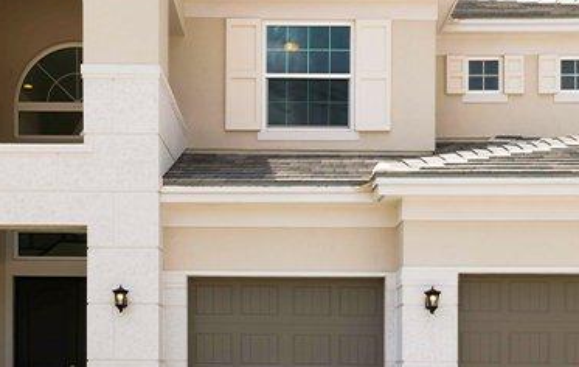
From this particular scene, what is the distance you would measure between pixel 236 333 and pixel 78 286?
3700mm

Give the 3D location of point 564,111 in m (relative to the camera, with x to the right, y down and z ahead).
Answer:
(4.85, -1.28, 17.91)

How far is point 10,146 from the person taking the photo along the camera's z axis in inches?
509

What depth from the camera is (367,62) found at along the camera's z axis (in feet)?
52.2

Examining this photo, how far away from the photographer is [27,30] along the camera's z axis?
16.5m

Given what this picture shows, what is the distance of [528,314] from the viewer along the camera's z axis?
13.2 metres

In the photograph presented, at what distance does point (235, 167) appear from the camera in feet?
46.9

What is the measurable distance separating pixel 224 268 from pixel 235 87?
11.8 feet

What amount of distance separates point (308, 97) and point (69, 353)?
558 centimetres

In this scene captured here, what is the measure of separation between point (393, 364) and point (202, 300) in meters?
2.69

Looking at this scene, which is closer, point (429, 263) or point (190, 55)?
point (429, 263)

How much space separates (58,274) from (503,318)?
23.2 ft

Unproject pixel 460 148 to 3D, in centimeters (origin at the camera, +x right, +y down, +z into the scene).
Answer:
(275, -56, 1629)

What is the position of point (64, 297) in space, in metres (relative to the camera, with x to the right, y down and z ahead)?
(-3.61, 1.83, 16.16)

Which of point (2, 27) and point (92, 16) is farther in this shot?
point (2, 27)

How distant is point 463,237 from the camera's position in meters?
13.0

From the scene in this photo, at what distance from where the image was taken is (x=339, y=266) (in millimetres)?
13533

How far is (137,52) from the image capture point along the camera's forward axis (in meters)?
12.9

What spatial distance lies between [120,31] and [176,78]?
3223mm

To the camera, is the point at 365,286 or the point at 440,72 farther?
the point at 440,72

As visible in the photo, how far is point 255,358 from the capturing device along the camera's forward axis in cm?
1364
